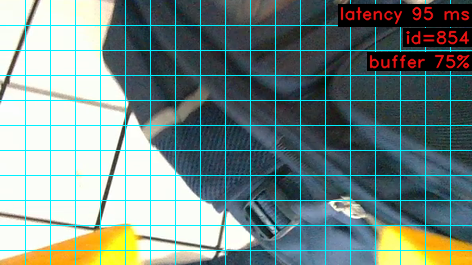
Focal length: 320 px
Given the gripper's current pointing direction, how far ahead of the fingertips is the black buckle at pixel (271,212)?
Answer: Around 3.5 in.
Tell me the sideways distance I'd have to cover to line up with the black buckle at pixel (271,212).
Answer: 0.4 in to the right.
